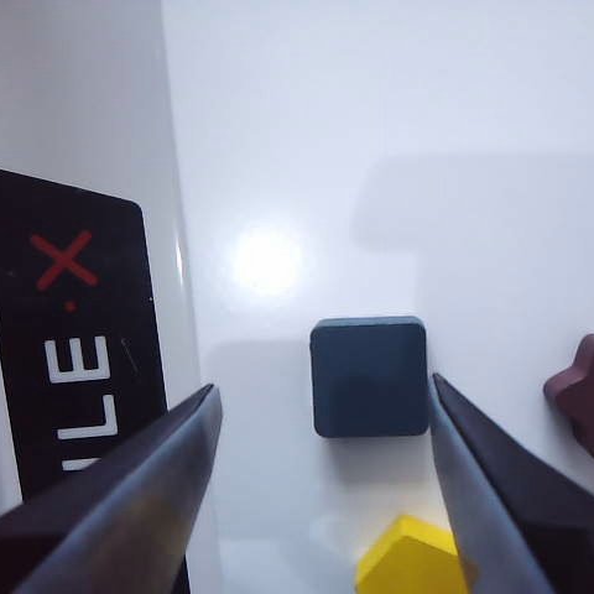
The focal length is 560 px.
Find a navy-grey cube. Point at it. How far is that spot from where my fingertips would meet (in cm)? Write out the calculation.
Where the fingertips would meet: at (322, 395), depth ~ 13.7 cm
Navy-grey cube: at (366, 359), depth ~ 15.3 cm
Ahead = object depth - fingertip depth = 15.3 - 13.7 = 1.6 cm
Right of the fingertips ~ 1.1 cm
Down from the fingertips ~ -0.7 cm
Straight-line distance = sqrt(ahead**2 + right**2 + down**2) = sqrt(1.6**2 + 1.1**2 + (-0.7)**2) = 2.1 cm
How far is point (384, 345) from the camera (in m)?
0.152
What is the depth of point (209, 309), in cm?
17.1
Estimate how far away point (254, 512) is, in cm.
17.4
